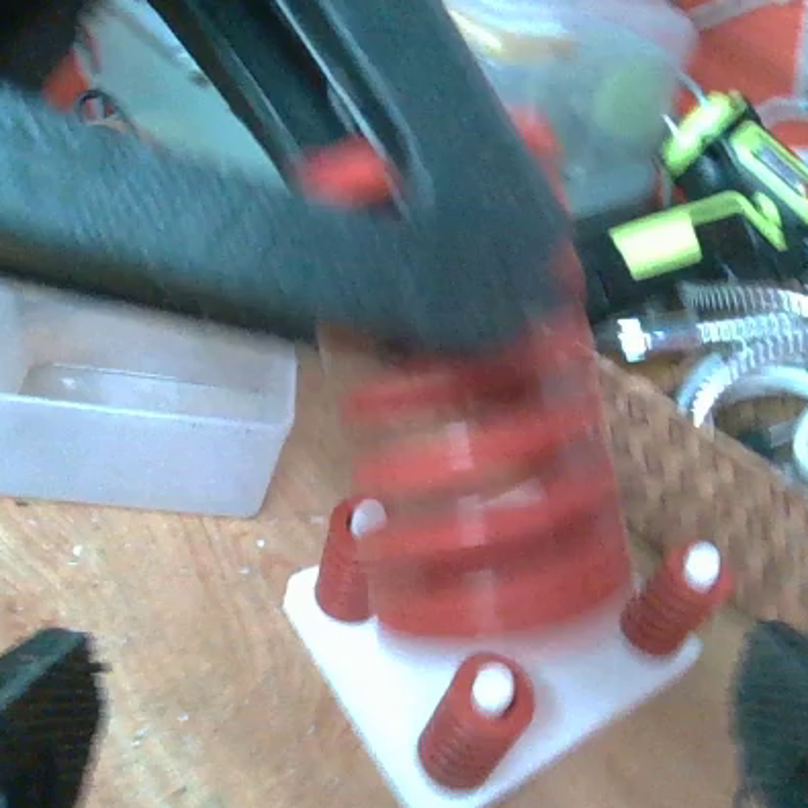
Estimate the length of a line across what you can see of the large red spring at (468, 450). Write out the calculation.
Actual size ≈ 2.5 cm
Edge pixels: (354, 470), (605, 428)
Apparent size = √((605 − 354)² + (470 − 428)²) = 254 px
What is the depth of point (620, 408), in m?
0.403
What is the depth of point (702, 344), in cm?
41.4
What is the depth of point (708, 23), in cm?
52.4
